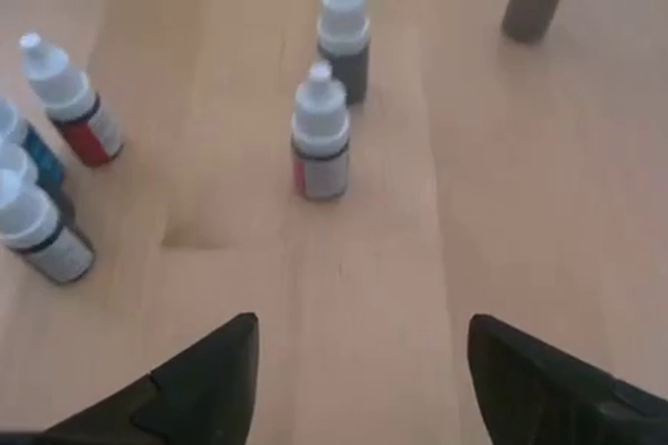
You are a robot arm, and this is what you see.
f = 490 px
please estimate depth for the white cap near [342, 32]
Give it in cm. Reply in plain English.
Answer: The camera is separated from the white cap near [342, 32] by 15.8 centimetres.
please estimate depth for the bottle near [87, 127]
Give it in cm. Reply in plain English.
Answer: The camera is separated from the bottle near [87, 127] by 16.2 centimetres.
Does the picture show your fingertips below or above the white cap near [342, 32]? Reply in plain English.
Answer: In the picture, the fingertips are below the white cap near [342, 32].
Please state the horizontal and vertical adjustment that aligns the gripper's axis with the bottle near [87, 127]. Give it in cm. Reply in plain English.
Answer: The alignment correction needed for the bottle near [87, 127] in the gripper frame is 8.7 centimetres to the left and 4.2 centimetres up.
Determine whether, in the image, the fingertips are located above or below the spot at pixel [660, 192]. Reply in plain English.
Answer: In the image, the fingertips are below the spot at pixel [660, 192].
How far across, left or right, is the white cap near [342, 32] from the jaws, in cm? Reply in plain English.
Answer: Relative to the jaws, the side-to-side position of the white cap near [342, 32] is 0.1 centimetres to the left.
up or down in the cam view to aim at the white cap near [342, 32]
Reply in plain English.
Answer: Seen from the hand camera, aiming at the white cap near [342, 32] calls for a shift up.
